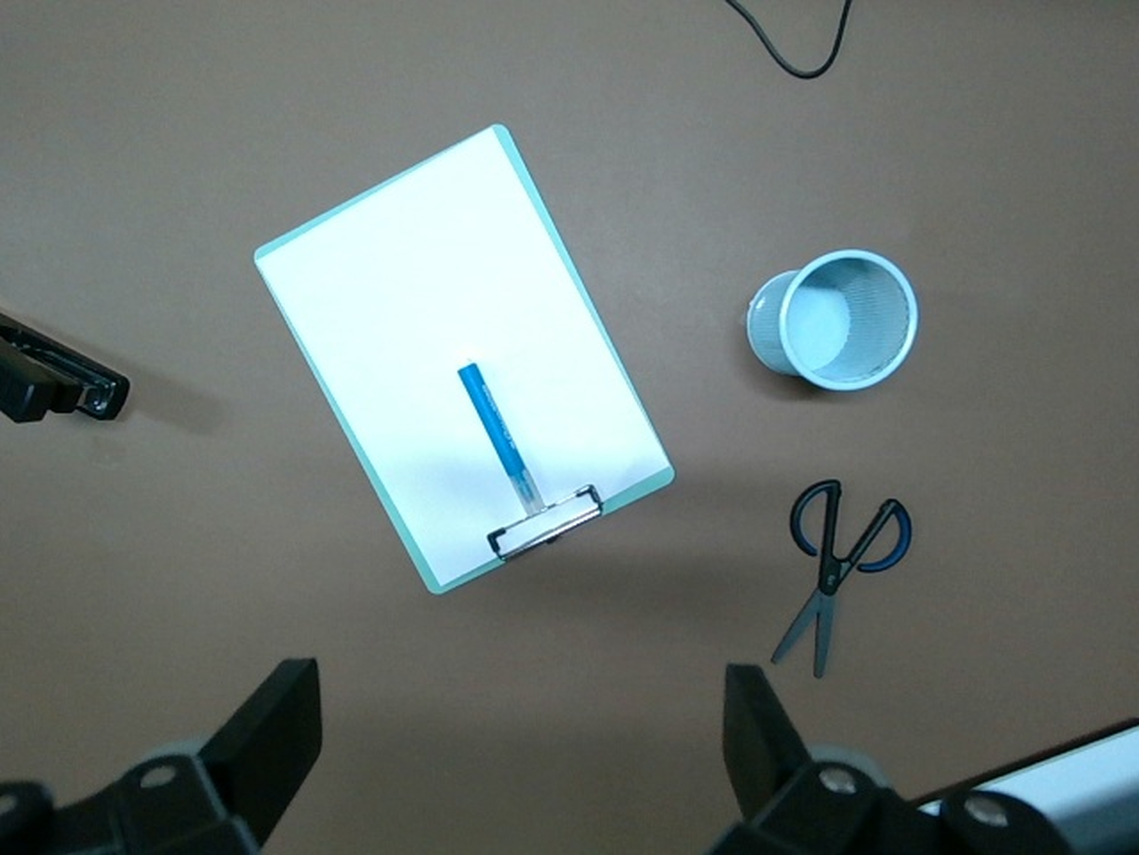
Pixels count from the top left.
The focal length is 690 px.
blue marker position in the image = (x=495, y=433)
